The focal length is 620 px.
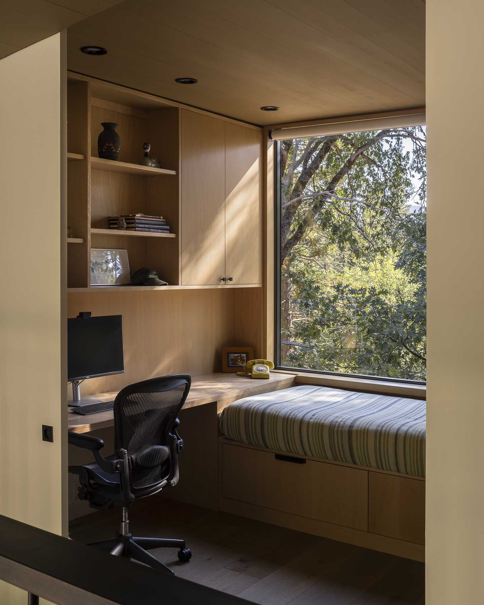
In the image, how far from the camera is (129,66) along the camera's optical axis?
317 cm

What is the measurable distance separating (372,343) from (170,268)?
1520mm

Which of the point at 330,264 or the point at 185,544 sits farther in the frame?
the point at 330,264

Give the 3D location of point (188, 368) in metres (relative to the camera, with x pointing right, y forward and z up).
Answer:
(-0.38, 4.40, -0.47)

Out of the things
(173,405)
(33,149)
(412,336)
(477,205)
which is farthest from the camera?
(412,336)

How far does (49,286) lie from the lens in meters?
2.18

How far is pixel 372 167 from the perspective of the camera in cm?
432

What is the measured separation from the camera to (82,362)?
11.3 feet

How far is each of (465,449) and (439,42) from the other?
78 cm

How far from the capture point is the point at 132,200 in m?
3.95

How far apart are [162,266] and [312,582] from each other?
6.65 ft

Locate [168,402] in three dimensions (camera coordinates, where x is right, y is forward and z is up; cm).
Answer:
(-36, 307, -50)

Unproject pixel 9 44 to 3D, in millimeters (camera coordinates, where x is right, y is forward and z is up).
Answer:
(-830, 2207, 923)

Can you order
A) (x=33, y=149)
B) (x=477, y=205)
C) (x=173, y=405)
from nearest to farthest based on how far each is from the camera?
(x=477, y=205) → (x=33, y=149) → (x=173, y=405)

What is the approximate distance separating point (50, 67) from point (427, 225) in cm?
155

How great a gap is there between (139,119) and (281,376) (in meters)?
2.03

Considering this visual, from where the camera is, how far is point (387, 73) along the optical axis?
3.28m

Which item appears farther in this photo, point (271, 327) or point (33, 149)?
point (271, 327)

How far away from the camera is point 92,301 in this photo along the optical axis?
3.76 metres

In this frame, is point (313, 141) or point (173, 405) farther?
point (313, 141)

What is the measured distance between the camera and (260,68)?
319 centimetres

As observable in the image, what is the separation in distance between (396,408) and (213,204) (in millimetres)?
1765

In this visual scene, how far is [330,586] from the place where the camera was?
9.68 ft
